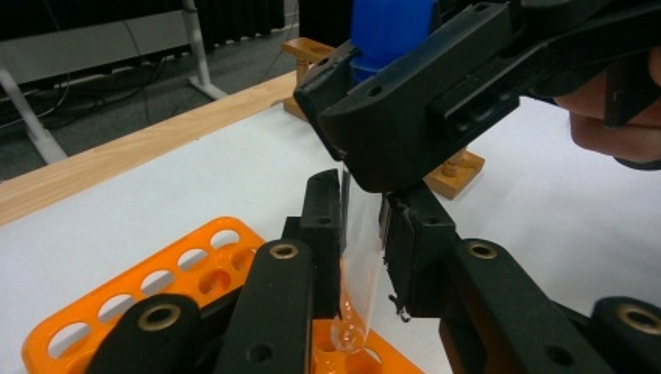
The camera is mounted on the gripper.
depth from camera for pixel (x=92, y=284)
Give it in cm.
23.9 centimetres
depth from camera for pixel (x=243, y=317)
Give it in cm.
5.3 centimetres
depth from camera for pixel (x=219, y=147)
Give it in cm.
37.2 centimetres
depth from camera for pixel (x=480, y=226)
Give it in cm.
29.9 centimetres
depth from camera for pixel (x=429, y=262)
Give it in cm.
7.5 centimetres
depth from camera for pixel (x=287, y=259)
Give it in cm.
6.8 centimetres
